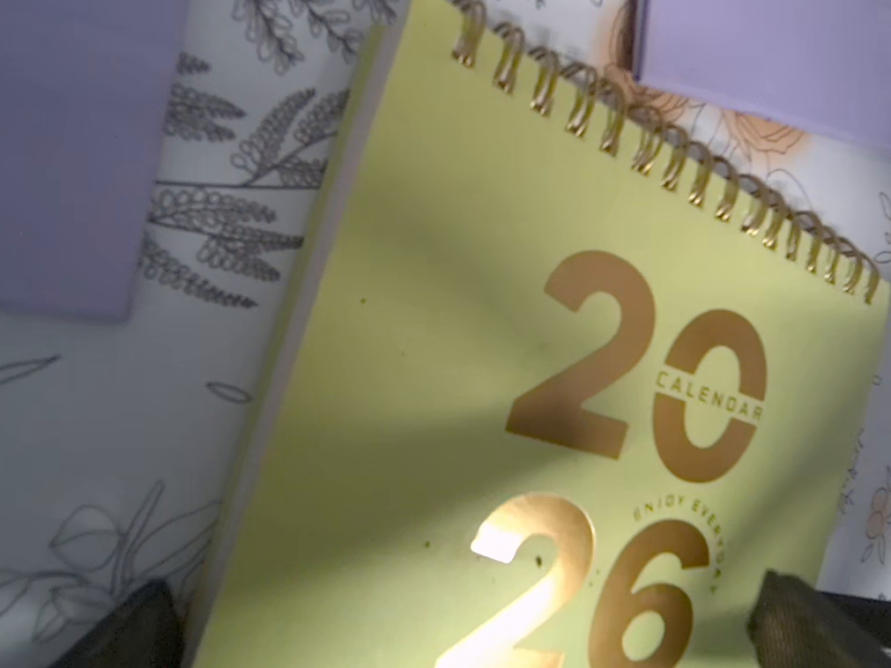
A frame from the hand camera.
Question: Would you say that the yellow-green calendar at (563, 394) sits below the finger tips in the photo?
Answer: No.

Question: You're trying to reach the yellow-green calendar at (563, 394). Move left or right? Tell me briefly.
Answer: I'm going with right.

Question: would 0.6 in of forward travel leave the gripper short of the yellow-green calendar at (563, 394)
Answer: Yes

